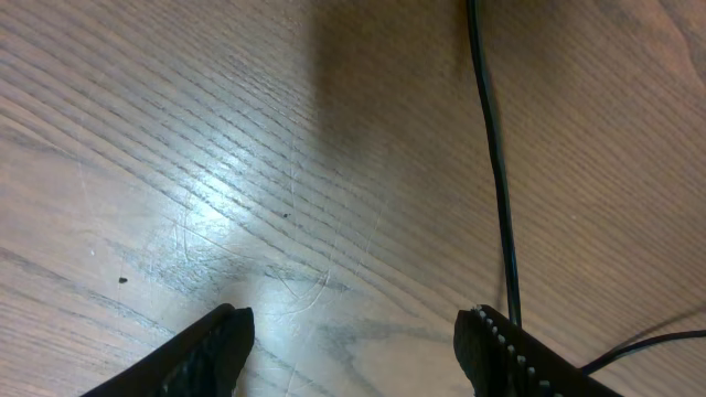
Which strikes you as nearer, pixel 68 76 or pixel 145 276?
pixel 68 76

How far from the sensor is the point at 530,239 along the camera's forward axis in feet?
0.657

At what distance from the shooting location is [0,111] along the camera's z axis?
0.503 feet

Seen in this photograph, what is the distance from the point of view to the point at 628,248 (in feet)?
0.684

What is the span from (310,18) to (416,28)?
0.046 metres

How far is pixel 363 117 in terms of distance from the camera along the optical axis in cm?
16.8

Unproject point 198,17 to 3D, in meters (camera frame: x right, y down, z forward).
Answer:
(-0.065, -0.075, 0.147)

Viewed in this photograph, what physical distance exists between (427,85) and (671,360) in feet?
0.852

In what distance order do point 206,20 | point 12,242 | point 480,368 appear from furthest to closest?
point 12,242, point 206,20, point 480,368

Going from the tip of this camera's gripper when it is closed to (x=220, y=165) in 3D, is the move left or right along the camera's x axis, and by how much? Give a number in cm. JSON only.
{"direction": "left", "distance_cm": 6.3}

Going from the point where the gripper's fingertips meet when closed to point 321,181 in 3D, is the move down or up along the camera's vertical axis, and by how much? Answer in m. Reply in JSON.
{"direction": "up", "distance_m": 0.042}

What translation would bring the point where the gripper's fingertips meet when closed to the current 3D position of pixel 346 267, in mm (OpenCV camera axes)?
(-4, 4, 101)

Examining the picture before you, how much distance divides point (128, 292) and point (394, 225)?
146 mm

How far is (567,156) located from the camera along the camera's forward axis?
0.184 m

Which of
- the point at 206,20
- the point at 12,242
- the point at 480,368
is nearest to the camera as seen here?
the point at 480,368

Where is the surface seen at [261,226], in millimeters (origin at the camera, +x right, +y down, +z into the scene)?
(-48, 14, 183)

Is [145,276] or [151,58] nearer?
[151,58]

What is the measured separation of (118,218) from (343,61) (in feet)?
0.436

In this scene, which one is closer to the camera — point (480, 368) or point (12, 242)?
point (480, 368)

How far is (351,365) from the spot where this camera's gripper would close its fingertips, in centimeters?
14.4

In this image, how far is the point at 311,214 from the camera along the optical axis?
183 mm

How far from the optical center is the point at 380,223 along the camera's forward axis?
0.616 ft

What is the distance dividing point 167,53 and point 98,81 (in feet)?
0.106

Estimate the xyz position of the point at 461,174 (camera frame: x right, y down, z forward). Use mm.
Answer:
(54, -12, 182)

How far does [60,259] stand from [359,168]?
0.520 ft

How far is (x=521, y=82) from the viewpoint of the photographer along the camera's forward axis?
0.552 feet

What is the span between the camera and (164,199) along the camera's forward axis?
0.173 m
